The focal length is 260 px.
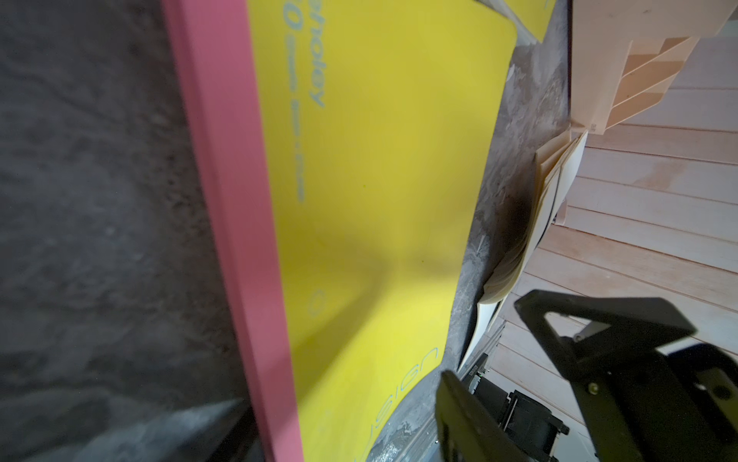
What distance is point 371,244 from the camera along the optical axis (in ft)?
0.33

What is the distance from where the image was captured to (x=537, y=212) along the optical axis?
8.65 inches

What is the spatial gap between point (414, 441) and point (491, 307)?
0.18 metres

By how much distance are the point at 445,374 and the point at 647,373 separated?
0.388ft

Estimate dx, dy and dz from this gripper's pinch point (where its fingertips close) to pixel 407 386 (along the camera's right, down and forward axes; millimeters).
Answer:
(36, 61, 110)

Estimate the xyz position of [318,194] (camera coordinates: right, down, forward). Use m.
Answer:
(-0.013, -0.011, 0.074)

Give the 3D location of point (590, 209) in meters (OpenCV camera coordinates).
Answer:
(0.560, -0.061, 0.633)

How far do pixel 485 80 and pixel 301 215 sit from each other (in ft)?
0.37

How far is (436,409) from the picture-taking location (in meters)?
0.10

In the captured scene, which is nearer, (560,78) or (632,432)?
(632,432)

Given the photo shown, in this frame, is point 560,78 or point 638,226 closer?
point 560,78

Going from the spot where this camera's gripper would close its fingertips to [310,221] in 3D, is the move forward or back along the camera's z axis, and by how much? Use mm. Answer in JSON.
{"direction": "back", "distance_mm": 20}

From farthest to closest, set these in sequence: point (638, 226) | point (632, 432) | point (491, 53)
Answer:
point (638, 226) → point (632, 432) → point (491, 53)

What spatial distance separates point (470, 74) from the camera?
0.362 ft

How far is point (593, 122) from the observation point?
37.2 centimetres

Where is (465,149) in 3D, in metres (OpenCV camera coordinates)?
(0.054, -0.042, 0.134)

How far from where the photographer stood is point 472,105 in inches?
4.81

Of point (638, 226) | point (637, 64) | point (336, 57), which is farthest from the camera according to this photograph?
point (638, 226)

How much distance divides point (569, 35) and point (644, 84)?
0.17 meters

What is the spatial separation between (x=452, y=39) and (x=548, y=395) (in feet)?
2.95

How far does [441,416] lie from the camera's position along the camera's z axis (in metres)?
0.09

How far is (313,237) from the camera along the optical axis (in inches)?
3.06

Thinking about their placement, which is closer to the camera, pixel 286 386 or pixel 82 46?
pixel 82 46

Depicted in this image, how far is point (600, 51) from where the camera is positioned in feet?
0.78

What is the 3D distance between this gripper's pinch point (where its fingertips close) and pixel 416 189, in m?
0.07

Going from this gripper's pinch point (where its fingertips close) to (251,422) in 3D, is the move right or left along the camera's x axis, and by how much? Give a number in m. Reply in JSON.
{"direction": "left", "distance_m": 0.031}

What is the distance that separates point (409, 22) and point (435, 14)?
0.01 m
